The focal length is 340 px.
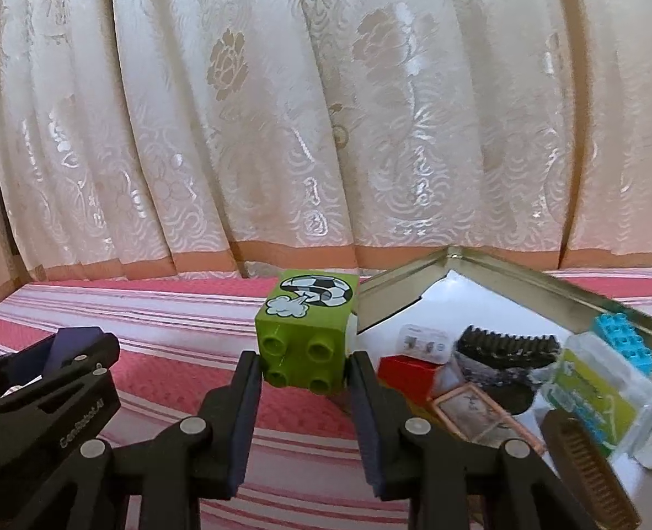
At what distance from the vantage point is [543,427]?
160 mm

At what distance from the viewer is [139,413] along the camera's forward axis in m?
0.214

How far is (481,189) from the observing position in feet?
1.135

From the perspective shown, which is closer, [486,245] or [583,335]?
[583,335]

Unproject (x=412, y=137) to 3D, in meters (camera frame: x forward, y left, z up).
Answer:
(0.330, -0.092, 0.134)

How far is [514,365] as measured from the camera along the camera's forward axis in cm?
18.1

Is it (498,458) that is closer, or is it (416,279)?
(498,458)

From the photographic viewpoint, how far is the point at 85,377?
10.9cm

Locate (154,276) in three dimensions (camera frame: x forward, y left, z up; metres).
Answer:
(0.445, 0.247, -0.016)

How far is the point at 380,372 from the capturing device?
0.585ft

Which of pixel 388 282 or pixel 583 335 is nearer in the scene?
pixel 583 335

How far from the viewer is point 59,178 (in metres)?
0.387

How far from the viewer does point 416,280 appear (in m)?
0.319

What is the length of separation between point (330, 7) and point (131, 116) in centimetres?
26.2

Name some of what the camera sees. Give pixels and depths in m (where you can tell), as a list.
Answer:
- brown comb (591, 478)
- white plug (422, 346): 0.210 m
- black comb (508, 352): 0.187 m
- green toy brick (305, 330): 0.110 m
- light blue brick (626, 343)
- blue cube (75, 338): 0.161 m

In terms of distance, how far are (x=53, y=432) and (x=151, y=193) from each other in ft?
1.181

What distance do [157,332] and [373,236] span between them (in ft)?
0.869

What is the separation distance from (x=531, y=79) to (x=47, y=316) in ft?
2.249
